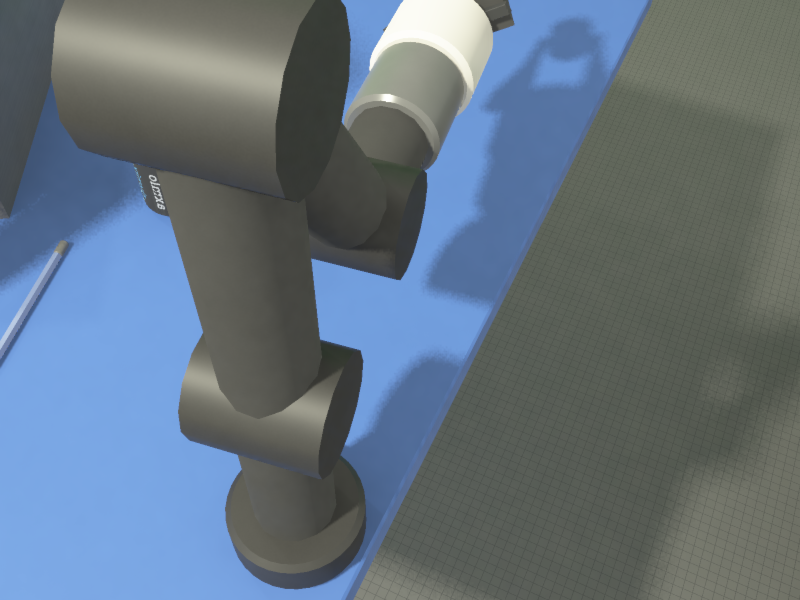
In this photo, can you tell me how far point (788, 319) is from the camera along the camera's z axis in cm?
159.0

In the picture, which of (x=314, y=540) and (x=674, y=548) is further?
(x=674, y=548)

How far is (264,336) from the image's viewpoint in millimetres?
356

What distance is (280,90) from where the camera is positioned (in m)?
0.244

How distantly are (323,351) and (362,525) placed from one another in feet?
0.542

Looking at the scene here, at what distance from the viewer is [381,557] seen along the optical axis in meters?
1.303

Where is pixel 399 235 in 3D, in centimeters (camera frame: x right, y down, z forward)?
(0.0, -3.6, 47.9)

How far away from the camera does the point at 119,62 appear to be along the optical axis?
25.3 centimetres

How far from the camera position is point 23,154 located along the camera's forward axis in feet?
2.517

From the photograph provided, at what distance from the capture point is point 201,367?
1.357ft

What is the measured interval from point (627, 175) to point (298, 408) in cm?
154.0

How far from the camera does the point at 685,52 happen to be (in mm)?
2081

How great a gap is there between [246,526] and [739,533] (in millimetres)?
1038

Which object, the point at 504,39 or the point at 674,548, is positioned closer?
the point at 504,39

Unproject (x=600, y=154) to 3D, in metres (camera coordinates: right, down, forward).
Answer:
(0.430, -0.312, 1.856)

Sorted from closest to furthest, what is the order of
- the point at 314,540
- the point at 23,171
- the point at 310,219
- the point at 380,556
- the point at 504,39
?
the point at 310,219 < the point at 314,540 < the point at 23,171 < the point at 504,39 < the point at 380,556

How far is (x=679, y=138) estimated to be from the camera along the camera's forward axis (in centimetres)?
189.1

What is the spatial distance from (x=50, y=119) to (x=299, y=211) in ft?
1.911

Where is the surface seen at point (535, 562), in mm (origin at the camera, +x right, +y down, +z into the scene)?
(204, 395, 1301)

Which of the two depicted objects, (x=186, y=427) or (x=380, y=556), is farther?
(x=380, y=556)

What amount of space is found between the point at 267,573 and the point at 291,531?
0.034 metres

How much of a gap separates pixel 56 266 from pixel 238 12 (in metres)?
0.509

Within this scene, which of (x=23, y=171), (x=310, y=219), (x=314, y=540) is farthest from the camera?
(x=23, y=171)
